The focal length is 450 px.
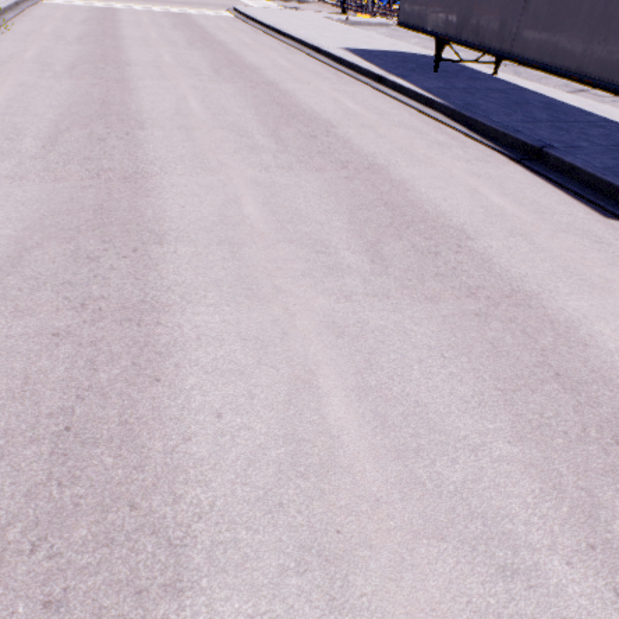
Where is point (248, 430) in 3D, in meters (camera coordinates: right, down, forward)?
(-0.41, 0.84, 3.00)

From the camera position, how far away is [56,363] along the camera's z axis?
3.46 m

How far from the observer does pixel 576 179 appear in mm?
7761

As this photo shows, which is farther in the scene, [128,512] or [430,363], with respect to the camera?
[430,363]

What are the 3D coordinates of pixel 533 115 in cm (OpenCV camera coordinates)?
(534, -454, 1090)

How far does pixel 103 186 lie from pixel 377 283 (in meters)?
4.10

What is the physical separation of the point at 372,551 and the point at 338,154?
23.6 ft

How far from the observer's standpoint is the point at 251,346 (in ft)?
12.3

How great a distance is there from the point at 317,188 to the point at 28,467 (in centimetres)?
525

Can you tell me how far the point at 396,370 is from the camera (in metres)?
3.58

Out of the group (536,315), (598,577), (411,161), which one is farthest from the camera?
(411,161)

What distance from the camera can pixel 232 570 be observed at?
7.27ft

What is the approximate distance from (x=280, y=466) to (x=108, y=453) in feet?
3.58

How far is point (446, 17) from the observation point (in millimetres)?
14086

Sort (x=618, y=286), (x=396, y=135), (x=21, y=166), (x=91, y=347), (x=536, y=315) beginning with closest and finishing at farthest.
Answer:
1. (x=91, y=347)
2. (x=536, y=315)
3. (x=618, y=286)
4. (x=21, y=166)
5. (x=396, y=135)

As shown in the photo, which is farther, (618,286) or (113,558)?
(618,286)

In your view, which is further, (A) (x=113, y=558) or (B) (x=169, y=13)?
(B) (x=169, y=13)

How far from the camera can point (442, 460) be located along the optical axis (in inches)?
112

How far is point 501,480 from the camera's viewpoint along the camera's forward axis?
8.98ft

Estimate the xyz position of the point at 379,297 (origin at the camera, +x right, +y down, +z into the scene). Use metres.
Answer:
(0.71, -0.10, 4.47)

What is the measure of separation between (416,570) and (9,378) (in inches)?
121

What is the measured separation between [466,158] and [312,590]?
8.25 meters

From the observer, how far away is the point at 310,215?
6.00m
